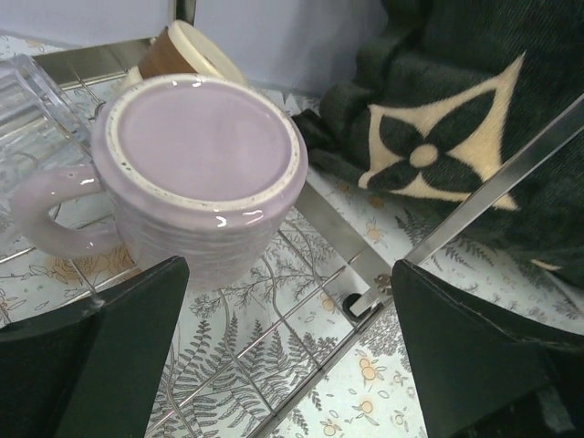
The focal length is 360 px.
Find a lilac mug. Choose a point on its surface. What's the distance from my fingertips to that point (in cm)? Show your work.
Where the fingertips would meet: pixel (285, 268), depth ≈ 14.9 cm
Lilac mug: pixel (199, 164), depth ≈ 15.8 cm
Forward = object depth − fingertip depth = 15.8 − 14.9 = 0.9 cm
Right of the fingertips ≈ -3.8 cm
Down from the fingertips ≈ -4.5 cm
Distance = √(forward² + right² + down²) = √(0.9² + (-3.8)² + (-4.5)²) = 6.0 cm
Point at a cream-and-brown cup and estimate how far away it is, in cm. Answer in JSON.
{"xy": [181, 49], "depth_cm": 20.4}
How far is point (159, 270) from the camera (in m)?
0.128
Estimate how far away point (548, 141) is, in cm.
14.4
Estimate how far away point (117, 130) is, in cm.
15.5
